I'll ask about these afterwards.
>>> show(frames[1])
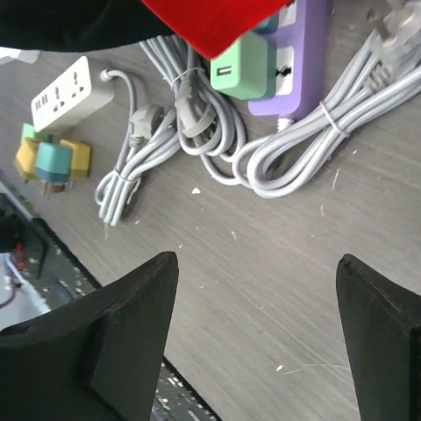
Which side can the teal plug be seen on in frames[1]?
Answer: left
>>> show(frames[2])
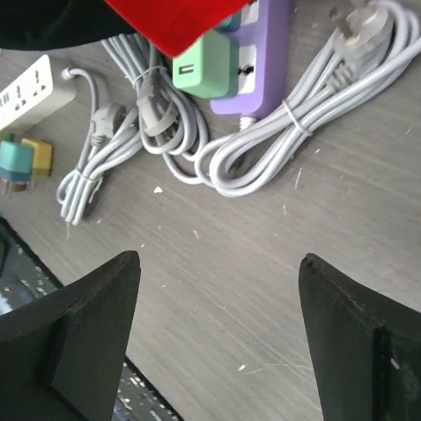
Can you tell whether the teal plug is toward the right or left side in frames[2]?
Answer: left
